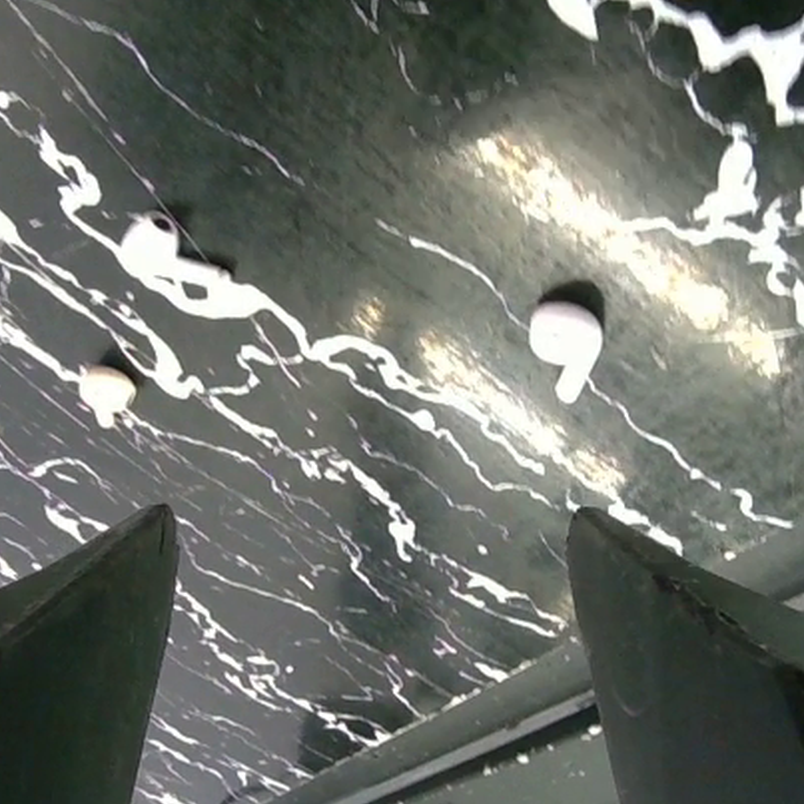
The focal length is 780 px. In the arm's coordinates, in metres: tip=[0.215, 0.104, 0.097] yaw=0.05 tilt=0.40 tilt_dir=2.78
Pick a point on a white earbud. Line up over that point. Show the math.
White earbud: at (565, 336)
Where the gripper would land: (488, 296)
Error right in the picture ≈ 0.023 m
Error up in the picture ≈ -0.001 m
Picture right, in the arm's axes = (cos(yaw), sin(yaw)) = (cos(0.05), sin(0.05)) = (0.999, 0.050)
Picture up, in the arm's axes = (-sin(yaw), cos(yaw)) = (-0.050, 0.999)
Move = error right × picture right + error up × picture up = 0.023 × (0.999, 0.050) + (-0.001) × (-0.050, 0.999) = (0.023, 0.000) m
Target = tip + move = (0.215, 0.104) + (0.023, 0.000) = (0.238, 0.104) m
Distance to move = √(0.023² + 0.000²) = 0.023 m
Already lined up (within 0.02 m)? 0.023 ≥ 0.02, so no
